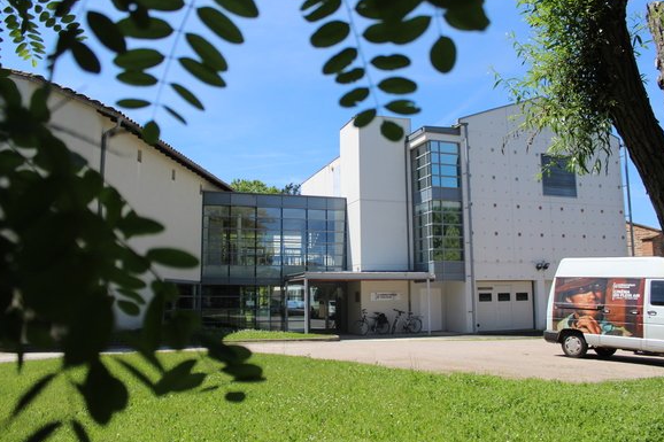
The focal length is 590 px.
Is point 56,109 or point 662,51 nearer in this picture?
point 56,109

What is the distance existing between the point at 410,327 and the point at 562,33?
28108mm

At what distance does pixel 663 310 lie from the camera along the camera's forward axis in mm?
14748

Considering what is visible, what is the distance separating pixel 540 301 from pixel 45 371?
1355 inches

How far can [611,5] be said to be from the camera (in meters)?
3.72

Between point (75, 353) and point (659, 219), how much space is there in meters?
3.49

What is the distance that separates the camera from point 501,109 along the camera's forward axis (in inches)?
1317

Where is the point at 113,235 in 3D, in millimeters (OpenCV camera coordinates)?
(-381, 26, 1037)

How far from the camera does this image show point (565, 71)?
15.0 feet

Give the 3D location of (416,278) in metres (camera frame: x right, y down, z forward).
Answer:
(4.36, 2.97, 30.67)

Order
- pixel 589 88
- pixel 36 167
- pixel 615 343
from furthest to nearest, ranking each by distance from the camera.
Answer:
1. pixel 615 343
2. pixel 589 88
3. pixel 36 167

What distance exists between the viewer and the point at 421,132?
31865 millimetres

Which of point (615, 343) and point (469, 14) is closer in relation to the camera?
point (469, 14)

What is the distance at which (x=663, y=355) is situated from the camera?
1719 cm

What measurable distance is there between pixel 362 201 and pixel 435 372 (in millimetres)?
20151

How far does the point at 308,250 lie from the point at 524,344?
45.5ft

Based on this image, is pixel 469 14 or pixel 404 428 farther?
pixel 404 428

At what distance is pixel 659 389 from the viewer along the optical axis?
31.3 feet

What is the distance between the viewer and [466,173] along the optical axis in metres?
31.9

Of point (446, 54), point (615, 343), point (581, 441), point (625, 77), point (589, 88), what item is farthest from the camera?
point (615, 343)

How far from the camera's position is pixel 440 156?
3163 centimetres

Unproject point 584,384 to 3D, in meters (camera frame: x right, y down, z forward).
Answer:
(4.31, 2.79, 10.14)

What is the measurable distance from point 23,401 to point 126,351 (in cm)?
21
